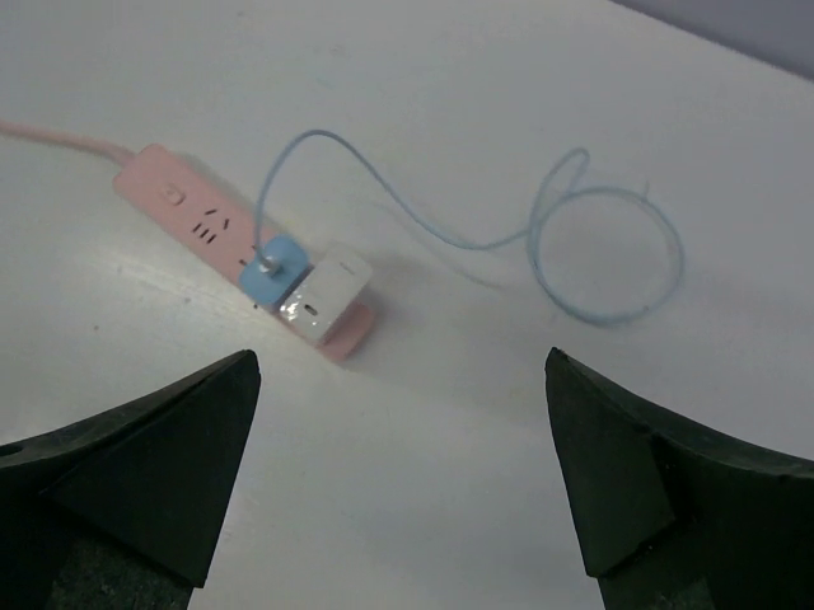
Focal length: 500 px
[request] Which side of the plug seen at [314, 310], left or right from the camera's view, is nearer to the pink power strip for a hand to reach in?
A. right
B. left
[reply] B.
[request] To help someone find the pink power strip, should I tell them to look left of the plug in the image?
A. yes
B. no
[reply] A.
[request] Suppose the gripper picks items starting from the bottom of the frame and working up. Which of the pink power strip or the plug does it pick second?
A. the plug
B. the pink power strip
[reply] B.
